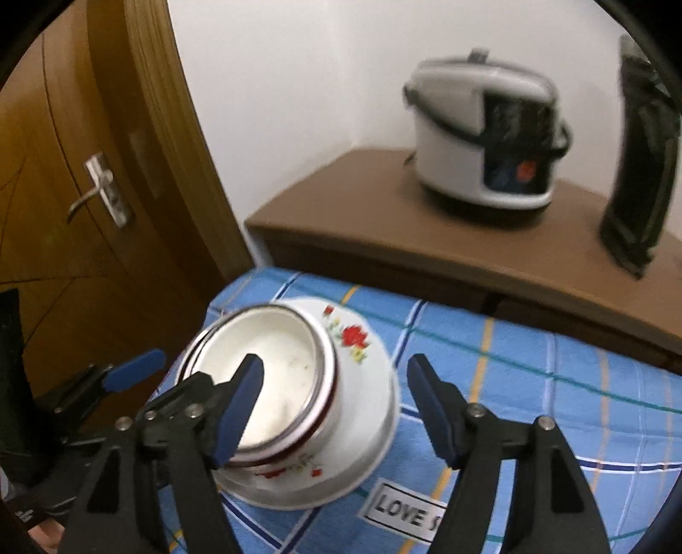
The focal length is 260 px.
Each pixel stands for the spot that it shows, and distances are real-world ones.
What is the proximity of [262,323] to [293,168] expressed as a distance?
37.1cm

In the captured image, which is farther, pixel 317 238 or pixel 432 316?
pixel 317 238

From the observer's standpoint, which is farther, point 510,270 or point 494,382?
point 510,270

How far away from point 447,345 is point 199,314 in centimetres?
56.2

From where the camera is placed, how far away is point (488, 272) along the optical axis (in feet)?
0.769

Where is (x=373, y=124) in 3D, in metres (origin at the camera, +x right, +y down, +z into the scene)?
(0.100, -0.412, 0.545)

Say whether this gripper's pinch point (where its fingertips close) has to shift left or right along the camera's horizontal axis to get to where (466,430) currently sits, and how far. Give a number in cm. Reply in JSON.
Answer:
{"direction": "right", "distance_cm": 4.2}

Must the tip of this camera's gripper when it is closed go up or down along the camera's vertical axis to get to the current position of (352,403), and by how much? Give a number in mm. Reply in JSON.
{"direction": "down", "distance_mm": 47}

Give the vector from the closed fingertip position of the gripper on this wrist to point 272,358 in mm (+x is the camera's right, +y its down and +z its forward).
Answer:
(-50, 17, 72)

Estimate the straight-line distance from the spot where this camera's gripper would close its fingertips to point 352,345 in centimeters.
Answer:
8.8

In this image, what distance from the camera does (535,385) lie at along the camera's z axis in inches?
6.81

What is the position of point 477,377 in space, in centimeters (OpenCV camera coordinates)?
(12.7, 7.6, 19.7)

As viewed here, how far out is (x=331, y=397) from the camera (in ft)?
0.441

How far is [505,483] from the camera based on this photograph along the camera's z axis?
0.126 metres

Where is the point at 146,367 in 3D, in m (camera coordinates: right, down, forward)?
(-0.142, 0.058, 0.156)

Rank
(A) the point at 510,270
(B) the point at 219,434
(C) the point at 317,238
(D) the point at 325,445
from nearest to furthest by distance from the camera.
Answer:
(B) the point at 219,434 < (D) the point at 325,445 < (A) the point at 510,270 < (C) the point at 317,238

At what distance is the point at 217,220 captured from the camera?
1.127 ft

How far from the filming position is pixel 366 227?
1.038ft

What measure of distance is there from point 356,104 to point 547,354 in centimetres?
64.1

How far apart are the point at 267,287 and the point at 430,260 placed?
0.201 m

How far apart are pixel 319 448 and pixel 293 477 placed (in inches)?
1.15

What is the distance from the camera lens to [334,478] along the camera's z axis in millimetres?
142

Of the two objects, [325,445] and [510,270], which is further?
[510,270]

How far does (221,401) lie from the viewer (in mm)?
81

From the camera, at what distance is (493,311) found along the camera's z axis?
262mm

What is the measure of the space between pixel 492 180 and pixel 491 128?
0.061 m

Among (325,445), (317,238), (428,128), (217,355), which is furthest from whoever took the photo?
(317,238)
